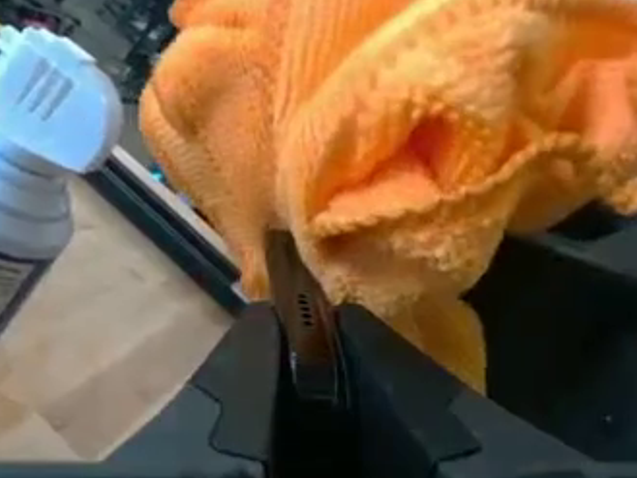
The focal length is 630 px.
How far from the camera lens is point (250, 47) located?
0.121 m

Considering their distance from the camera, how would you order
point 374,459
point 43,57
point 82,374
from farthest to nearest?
1. point 82,374
2. point 43,57
3. point 374,459

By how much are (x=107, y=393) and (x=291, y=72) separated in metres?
0.381

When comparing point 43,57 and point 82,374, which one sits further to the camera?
point 82,374

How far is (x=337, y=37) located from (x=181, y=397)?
71 mm

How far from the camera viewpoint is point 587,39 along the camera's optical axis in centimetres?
10.8

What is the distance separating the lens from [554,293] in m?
0.136

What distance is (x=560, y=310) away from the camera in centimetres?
13.8

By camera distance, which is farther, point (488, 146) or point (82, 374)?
point (82, 374)

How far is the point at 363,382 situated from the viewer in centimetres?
8.5

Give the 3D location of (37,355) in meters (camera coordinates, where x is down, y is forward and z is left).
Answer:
(0.080, 0.413, 0.193)

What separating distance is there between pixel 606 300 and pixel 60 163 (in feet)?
0.543

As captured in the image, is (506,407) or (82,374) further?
(82,374)

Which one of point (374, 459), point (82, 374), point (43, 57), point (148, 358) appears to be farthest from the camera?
point (148, 358)

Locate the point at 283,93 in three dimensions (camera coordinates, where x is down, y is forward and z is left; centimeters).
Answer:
(-2.7, 11.7, 0.7)

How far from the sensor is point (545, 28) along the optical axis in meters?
0.105

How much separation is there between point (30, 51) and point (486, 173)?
0.527 ft

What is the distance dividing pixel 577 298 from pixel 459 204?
0.043 m

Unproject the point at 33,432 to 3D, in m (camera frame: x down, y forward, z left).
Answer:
(0.116, 0.359, 0.170)

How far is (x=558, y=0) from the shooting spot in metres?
0.104

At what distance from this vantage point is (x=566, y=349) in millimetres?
141

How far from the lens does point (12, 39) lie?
200mm

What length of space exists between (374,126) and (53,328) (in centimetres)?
40.8
